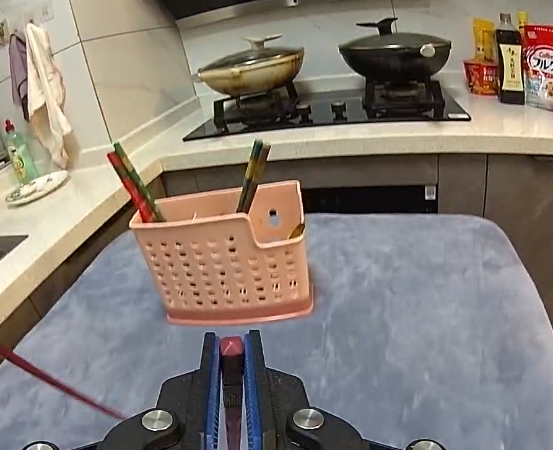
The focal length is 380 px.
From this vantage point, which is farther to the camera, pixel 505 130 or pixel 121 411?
pixel 505 130

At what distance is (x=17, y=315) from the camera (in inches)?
20.45

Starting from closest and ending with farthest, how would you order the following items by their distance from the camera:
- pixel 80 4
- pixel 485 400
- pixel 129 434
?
1. pixel 129 434
2. pixel 485 400
3. pixel 80 4

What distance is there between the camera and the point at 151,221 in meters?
0.436

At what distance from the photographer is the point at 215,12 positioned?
3.973 feet

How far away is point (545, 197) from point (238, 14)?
3.676 feet

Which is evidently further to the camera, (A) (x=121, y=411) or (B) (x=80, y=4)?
(B) (x=80, y=4)

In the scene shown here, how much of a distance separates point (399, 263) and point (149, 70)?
102.8 centimetres

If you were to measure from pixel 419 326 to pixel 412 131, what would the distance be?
0.533m

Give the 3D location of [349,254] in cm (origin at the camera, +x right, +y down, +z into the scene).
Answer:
(10.5, 4.1, 54.3)

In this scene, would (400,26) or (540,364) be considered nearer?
(540,364)

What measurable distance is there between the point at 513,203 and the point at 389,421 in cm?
71.7

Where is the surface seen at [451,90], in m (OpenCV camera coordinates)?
(0.594, -0.455, 1.144)

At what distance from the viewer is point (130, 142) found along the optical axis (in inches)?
40.72

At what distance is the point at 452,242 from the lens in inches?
20.73

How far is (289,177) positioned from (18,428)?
75.6 cm

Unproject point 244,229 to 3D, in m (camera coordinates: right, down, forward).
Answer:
(-0.032, 0.004, 0.387)

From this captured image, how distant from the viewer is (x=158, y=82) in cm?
119.1

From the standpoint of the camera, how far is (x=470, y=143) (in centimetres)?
74.9

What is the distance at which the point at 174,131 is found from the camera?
1.173 meters

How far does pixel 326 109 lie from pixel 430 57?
338 millimetres

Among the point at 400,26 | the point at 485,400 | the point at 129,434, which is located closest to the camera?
the point at 129,434

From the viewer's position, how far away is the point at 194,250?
1.318ft
